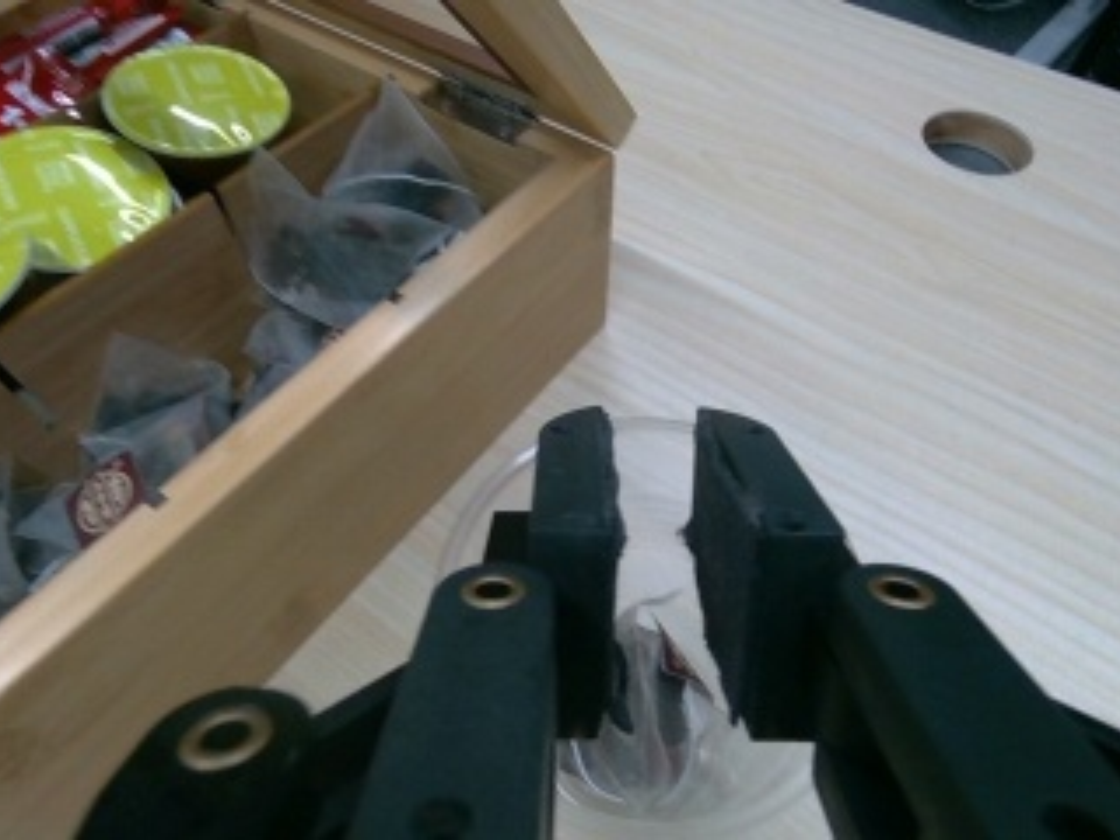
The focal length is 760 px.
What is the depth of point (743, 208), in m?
0.324
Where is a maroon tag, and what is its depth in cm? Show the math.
Pixel: (106, 495)
Edges: (74, 525), (135, 471)
Size in pixels = sqrt((135 - 74)^2 + (525 - 471)^2) = 81 px
True size ≈ 1.8 cm
Distance from the camera = focal length * true size / size in pixels = 760 * 1.8 / 81 = 16.9 cm
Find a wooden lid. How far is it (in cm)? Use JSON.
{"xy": [526, 50], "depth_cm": 18.2}
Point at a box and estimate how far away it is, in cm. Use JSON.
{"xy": [194, 596], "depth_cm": 16.3}
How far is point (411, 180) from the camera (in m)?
0.221
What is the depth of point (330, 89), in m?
0.261
